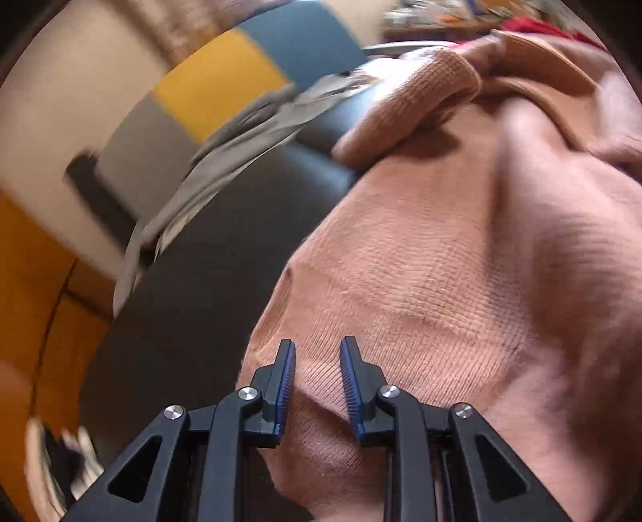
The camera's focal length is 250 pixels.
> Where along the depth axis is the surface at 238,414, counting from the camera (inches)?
2.6 in
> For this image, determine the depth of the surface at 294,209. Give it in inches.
8.7 in
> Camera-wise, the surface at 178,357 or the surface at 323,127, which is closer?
the surface at 178,357
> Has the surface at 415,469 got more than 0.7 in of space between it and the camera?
yep
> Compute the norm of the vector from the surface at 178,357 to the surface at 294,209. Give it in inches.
7.0 in
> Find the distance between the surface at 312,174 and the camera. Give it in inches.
9.4 in
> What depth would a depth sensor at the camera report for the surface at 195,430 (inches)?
2.4 in
